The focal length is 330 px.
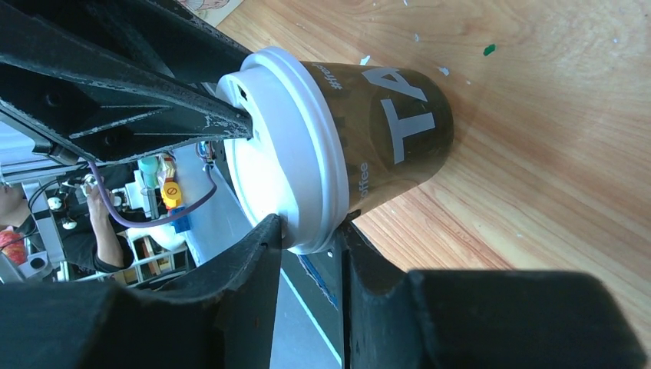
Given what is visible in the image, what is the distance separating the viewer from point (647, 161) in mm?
116

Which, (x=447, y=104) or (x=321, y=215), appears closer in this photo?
(x=321, y=215)

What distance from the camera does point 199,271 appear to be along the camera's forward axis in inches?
3.32

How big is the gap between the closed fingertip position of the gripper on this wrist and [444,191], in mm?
88

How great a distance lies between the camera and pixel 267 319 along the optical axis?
0.372 ft

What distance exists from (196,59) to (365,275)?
13.3cm

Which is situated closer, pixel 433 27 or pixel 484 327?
pixel 484 327

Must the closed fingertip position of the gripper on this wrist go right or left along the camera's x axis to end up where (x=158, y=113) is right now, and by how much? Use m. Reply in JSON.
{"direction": "left", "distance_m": 0.065}

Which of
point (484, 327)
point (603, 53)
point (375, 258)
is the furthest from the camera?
point (603, 53)

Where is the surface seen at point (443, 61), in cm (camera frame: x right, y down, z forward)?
(6.4, -6.4, 17.2)

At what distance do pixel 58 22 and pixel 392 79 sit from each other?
14.7 cm

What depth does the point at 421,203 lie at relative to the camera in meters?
0.206

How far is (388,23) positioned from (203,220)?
62.7 centimetres

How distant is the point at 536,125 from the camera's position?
5.62 inches

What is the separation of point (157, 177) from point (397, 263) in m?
0.847

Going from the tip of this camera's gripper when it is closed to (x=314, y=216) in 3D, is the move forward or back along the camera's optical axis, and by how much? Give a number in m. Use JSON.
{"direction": "back", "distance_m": 0.030}

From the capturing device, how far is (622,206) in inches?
4.91

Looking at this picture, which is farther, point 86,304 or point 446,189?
point 446,189

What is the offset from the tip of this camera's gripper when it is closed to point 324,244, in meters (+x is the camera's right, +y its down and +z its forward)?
(0.007, 0.006, -0.020)

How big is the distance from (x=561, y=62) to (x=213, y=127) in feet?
0.479

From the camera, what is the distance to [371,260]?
3.58 inches

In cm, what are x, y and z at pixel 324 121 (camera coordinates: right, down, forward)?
(0.1, -2.1, 11.2)

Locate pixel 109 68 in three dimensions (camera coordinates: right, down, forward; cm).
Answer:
(-7.9, -4.2, 12.1)

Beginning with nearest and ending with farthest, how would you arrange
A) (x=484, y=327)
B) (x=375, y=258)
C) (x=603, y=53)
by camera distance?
(x=484, y=327), (x=375, y=258), (x=603, y=53)

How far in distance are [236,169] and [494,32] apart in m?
0.136

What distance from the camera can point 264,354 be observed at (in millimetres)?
108

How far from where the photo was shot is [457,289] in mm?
34
